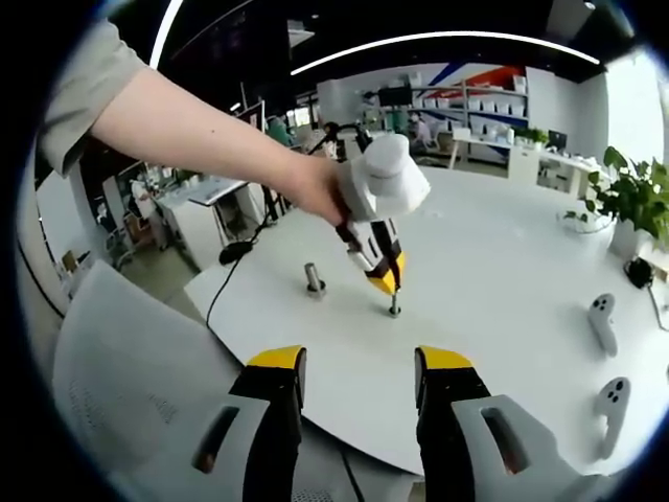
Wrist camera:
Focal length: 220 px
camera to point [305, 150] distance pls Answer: Approx. 2.59 meters
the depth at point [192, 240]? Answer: Approx. 1.71 meters
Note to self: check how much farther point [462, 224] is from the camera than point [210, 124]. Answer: Approx. 0.40 meters
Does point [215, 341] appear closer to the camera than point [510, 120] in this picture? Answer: Yes
